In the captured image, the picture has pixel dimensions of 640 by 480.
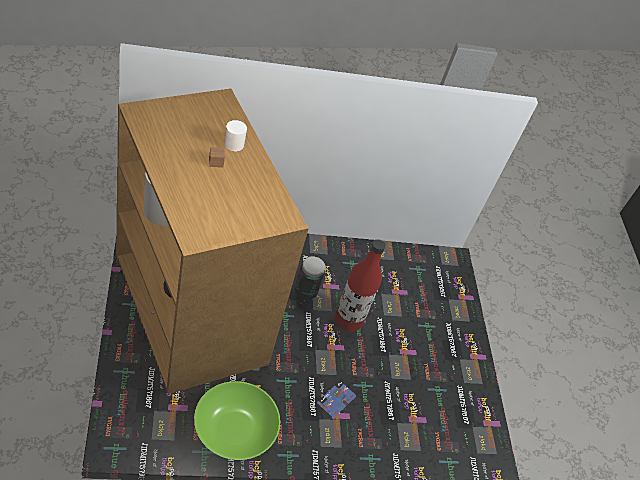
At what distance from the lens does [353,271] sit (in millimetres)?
1893

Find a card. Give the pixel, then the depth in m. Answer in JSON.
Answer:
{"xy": [336, 399], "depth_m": 1.885}

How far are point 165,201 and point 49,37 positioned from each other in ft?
8.478

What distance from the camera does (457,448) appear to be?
6.126 feet

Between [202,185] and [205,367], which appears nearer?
[202,185]

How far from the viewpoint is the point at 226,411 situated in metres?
1.805

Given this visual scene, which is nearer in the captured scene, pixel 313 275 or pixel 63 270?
pixel 313 275

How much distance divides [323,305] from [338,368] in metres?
0.186

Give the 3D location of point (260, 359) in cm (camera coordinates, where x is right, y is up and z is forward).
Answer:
(-13.9, -27.9, 187.1)

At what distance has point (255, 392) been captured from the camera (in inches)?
71.47

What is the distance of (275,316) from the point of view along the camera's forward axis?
174.4 centimetres

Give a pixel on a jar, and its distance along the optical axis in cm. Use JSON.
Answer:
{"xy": [310, 278], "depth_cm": 198.6}

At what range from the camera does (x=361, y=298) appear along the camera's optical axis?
191.3cm

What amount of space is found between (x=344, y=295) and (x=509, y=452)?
53.5 centimetres

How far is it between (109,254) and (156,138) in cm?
155.8

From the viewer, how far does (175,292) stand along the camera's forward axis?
5.180 ft

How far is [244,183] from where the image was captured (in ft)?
5.178

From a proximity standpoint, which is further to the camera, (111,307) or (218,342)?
(111,307)

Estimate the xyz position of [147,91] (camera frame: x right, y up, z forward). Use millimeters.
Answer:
(-401, 346, 1867)
